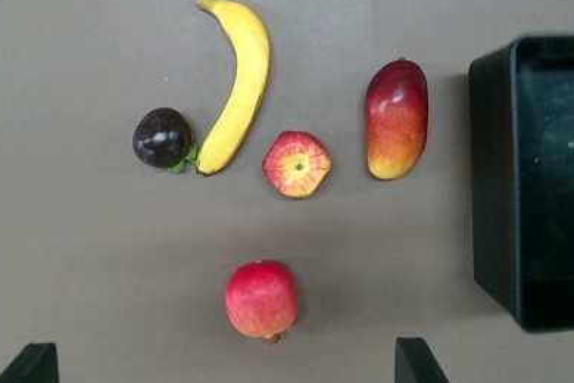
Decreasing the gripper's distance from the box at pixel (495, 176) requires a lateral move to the right.
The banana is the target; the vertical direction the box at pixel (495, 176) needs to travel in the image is up.
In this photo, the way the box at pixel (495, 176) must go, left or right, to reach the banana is left.
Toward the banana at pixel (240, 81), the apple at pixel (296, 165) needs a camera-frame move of 2.2 inches left, 3.3 inches up and 0.8 inches forward.
